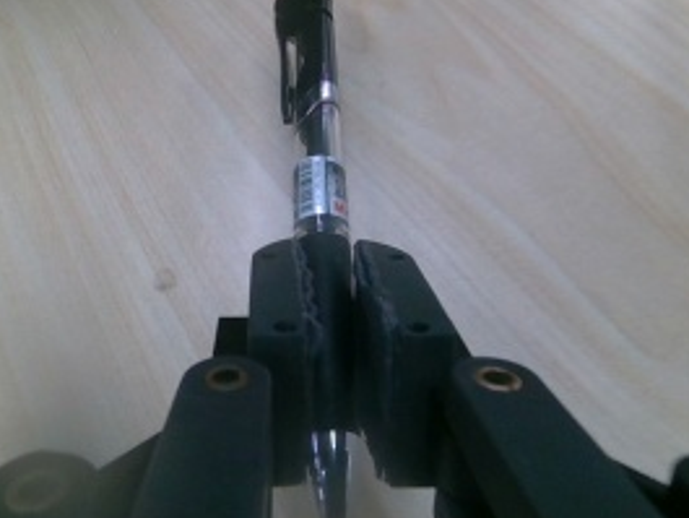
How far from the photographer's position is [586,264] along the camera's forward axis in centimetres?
14.1

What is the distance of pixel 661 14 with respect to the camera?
0.593ft

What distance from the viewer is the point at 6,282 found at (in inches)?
5.49

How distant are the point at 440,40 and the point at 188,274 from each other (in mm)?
106

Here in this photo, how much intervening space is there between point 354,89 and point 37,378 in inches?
4.61

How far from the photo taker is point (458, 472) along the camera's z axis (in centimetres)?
7.2

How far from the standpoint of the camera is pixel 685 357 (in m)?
0.130

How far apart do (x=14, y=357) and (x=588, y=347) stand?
13.4cm

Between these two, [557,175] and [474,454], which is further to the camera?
[557,175]

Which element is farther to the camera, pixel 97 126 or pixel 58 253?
pixel 97 126

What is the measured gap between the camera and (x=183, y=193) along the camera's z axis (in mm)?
152

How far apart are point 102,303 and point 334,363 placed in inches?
2.93

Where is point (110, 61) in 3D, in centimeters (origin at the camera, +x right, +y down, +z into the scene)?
(-7.7, -6.5, 17.7)

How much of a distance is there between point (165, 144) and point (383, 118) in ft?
0.209

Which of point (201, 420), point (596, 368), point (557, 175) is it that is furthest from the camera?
point (557, 175)

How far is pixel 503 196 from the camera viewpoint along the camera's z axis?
0.150 metres

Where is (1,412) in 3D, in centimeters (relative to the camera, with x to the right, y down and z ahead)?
(-8.0, 3.6, 12.4)

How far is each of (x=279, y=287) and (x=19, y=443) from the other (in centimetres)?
8.1

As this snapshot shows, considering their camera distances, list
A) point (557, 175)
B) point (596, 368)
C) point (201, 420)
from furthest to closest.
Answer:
point (557, 175) → point (596, 368) → point (201, 420)

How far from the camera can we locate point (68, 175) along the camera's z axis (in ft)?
0.511

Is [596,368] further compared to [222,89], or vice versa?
[222,89]

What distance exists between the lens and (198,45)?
7.07 inches

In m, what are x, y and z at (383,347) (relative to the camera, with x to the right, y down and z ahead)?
(0.005, 0.012, 0.079)
